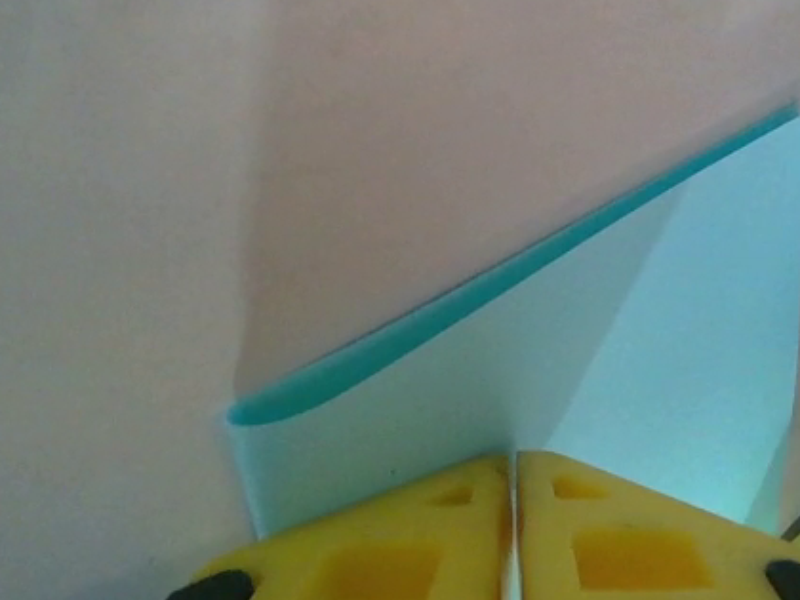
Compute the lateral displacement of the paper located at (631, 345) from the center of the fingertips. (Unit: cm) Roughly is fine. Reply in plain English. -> To be in line with the paper located at (631, 345), the fingertips should slide 2 cm right.
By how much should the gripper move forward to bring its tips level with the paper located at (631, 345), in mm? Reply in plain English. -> The approach depth from the fingertips to the paper located at (631, 345) is about 17 mm.
